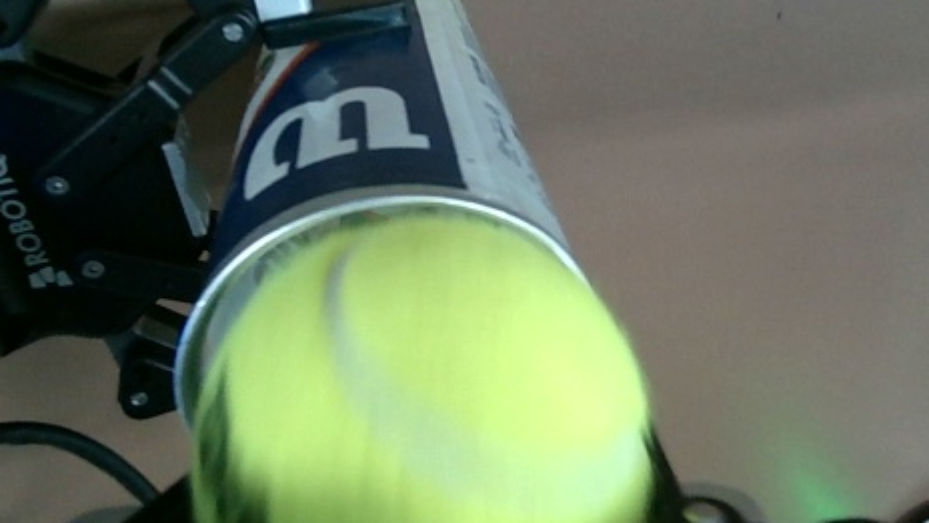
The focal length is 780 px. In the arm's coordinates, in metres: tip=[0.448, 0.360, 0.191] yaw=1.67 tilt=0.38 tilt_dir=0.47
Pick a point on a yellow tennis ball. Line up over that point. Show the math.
Yellow tennis ball: pixel (419, 417)
Spot straight below the gripper: (397, 86)
Gap right in the picture ~ -0.005 m (as if seen from straight overhead; perspective puts the point's pixel right of the landing spot)
Gap up in the picture ~ 0.051 m (as if seen from straight overhead; perspective puts the point's pixel below the landing spot)
Picture right, in the arm's axes = (cos(yaw), sin(yaw)) = (cos(1.67), sin(1.67)) = (-0.099, 0.995)
Picture up, in the arm's axes = (-sin(yaw), cos(yaw)) = (-0.995, -0.099)
Move = gap right * picture right + gap up * picture up = -0.005 * (-0.099, 0.995) + 0.051 * (-0.995, -0.099) = (-0.050, -0.010) m
New position = tip + move = (0.448, 0.360) + (-0.050, -0.010) = (0.398, 0.350) m
Length of the move = sqrt((-0.050)**2 + (-0.010)**2) = 0.051 m
Lined up before the move (within 0.02 m)? 0.051 >= 0.02, so no
